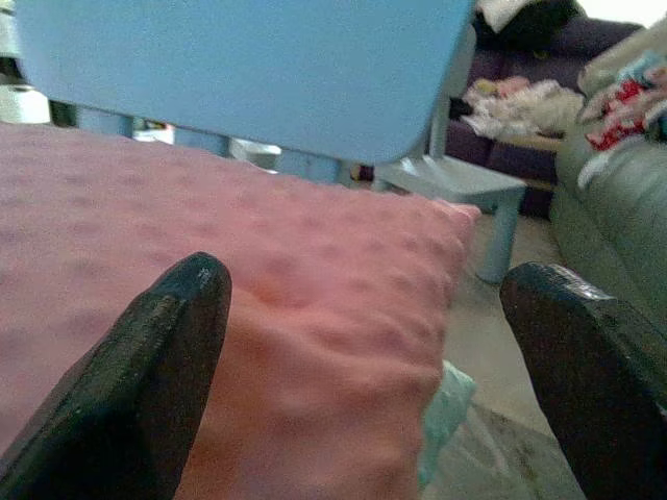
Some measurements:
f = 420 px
The camera is separated from the small blue table at (459, 182) by 102.0 centimeters.
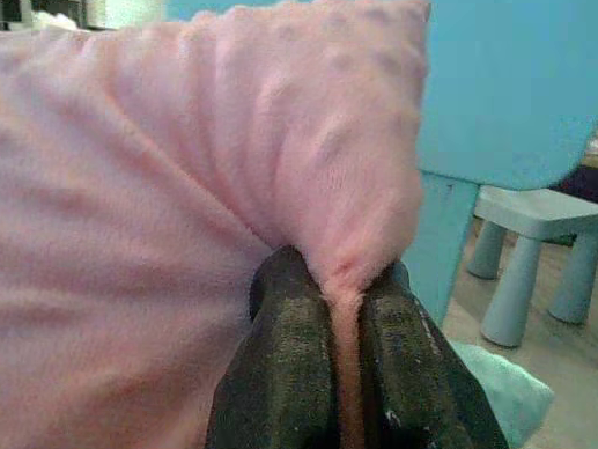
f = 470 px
The camera is separated from the small pale stool at (533, 238) by 96.6 centimeters.
